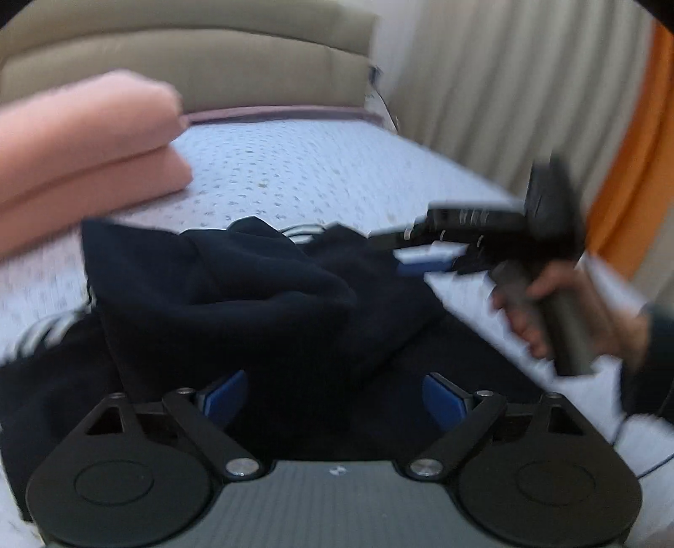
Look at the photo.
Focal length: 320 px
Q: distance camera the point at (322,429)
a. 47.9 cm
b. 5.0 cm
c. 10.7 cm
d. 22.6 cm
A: d. 22.6 cm
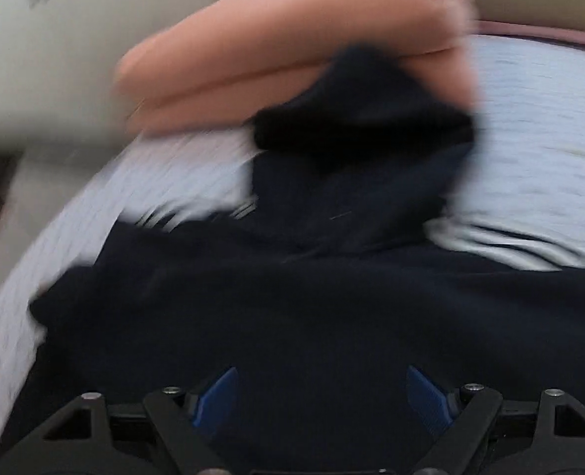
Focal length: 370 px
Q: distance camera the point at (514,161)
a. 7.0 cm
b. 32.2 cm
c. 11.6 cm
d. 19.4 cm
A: b. 32.2 cm
